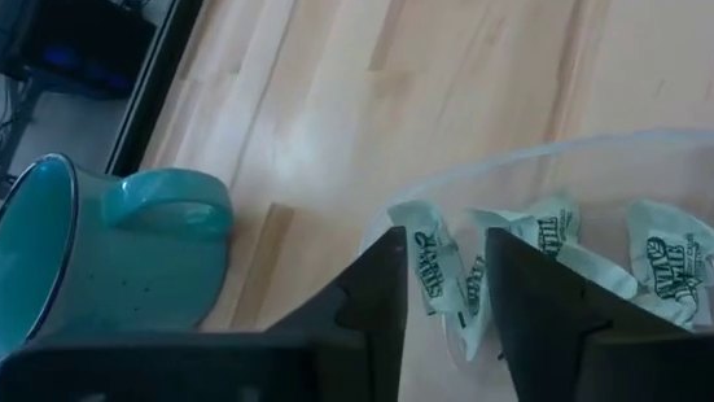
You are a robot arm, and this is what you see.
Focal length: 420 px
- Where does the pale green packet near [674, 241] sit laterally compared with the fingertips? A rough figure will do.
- right 8 centimeters
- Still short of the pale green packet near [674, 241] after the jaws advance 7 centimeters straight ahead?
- nope
